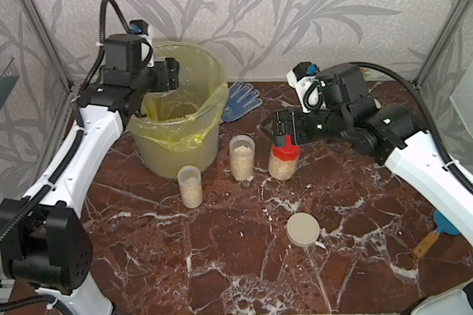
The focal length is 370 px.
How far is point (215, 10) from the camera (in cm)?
107.2
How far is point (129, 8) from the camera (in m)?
1.060
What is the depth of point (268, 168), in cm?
99.6
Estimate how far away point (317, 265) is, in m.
0.857
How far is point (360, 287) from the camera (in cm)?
83.3
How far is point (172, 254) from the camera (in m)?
0.878
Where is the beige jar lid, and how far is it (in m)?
(303, 229), 0.896 m
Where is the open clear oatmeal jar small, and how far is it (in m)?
(191, 185), 0.874 m
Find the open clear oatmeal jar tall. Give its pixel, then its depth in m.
(242, 146), 0.979 m
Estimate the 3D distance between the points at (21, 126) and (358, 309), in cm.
96.2
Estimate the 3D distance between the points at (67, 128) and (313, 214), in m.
0.751
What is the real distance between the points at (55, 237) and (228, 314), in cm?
49.7
